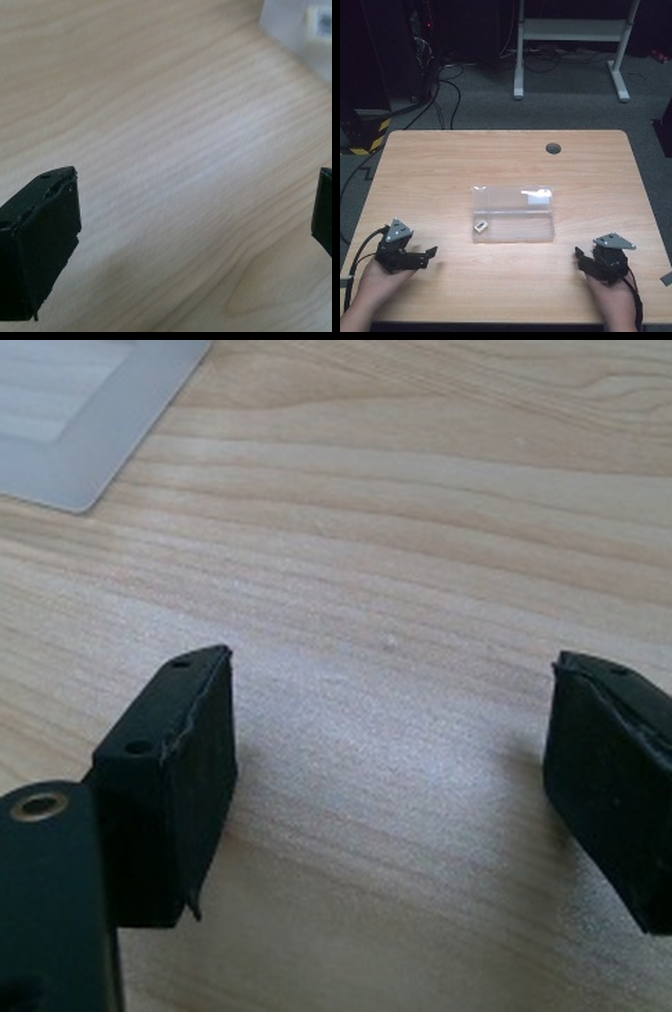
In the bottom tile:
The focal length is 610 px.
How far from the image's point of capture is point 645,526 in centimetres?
13.7

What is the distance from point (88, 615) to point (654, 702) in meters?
0.104

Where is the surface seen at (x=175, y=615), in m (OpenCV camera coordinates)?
(-0.033, -0.012, 0.125)

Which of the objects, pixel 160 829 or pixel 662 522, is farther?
pixel 662 522

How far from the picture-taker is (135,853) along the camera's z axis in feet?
0.223

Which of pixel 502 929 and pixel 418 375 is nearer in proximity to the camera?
pixel 502 929

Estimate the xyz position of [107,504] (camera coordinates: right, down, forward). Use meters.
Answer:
(-0.052, -0.039, 0.139)

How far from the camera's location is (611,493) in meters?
0.142

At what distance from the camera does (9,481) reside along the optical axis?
14.3 centimetres

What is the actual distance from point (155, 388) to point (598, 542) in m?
0.118

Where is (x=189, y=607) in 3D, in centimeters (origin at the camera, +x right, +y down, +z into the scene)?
(-3.0, -1.4, 12.6)

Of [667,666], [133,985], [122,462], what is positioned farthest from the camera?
[122,462]

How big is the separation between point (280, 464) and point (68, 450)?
0.171 ft

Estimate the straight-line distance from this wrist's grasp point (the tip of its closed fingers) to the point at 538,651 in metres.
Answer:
0.034

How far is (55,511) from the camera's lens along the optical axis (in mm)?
138

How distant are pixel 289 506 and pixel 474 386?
2.53 inches

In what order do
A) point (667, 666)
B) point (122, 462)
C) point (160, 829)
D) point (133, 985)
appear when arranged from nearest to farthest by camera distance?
point (160, 829)
point (133, 985)
point (667, 666)
point (122, 462)

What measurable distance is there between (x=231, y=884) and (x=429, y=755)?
1.61 inches

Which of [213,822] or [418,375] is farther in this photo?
[418,375]

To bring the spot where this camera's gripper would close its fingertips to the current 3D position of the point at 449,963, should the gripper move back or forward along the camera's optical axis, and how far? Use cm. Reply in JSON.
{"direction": "back", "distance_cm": 1.9}

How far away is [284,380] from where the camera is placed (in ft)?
0.528

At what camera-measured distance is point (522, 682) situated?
0.117 meters

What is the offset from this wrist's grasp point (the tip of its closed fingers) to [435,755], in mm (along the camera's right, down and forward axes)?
(8, 8, -2)

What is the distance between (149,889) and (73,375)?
0.148 meters

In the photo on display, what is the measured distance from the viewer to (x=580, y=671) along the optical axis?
0.084m

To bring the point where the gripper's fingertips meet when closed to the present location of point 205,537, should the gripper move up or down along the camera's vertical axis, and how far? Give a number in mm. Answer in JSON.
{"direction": "up", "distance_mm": 37}

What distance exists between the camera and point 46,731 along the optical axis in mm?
112
